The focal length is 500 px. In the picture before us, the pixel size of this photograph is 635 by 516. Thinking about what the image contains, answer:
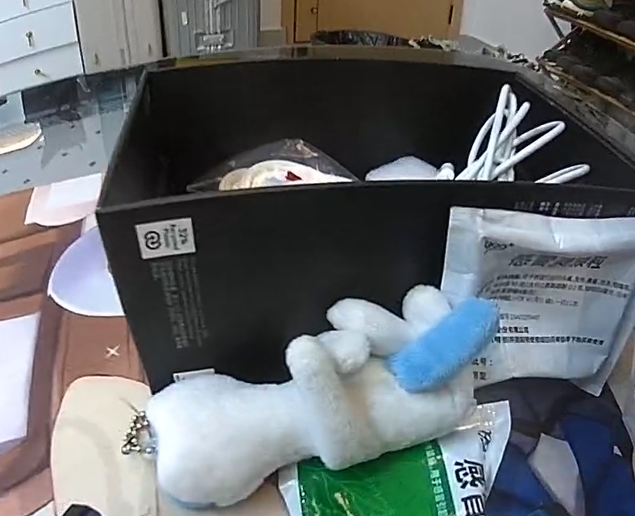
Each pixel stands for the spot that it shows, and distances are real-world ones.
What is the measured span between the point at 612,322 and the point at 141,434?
0.159m

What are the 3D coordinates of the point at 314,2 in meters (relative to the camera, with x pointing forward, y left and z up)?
(2.157, 0.013, 1.242)

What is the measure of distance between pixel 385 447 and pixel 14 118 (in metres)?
0.464

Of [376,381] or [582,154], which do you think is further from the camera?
[582,154]

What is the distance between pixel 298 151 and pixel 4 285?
0.145 m

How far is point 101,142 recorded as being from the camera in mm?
327

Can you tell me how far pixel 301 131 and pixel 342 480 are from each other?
0.503 feet

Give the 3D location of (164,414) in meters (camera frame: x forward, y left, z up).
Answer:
(0.125, 0.042, -0.041)

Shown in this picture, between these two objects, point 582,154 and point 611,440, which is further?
point 582,154

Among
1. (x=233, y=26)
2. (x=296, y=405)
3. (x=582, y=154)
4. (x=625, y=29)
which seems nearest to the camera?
(x=296, y=405)

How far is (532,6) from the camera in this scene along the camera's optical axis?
1.899 m

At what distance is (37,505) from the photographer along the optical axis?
0.116 meters

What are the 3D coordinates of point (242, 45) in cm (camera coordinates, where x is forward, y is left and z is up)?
(172.0, 26.9, 80.4)

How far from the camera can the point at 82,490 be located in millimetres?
122

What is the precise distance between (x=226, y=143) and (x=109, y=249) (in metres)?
0.115

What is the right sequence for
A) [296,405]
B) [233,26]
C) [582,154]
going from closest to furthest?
1. [296,405]
2. [582,154]
3. [233,26]

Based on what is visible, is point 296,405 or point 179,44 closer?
point 296,405

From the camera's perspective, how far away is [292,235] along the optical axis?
0.117 m

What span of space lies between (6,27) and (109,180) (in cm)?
184.3

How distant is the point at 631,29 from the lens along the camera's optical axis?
1.212 m

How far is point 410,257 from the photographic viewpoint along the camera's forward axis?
0.415 feet

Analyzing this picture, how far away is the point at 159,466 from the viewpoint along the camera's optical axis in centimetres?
11.8

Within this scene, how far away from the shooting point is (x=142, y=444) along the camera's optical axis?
13.6 centimetres
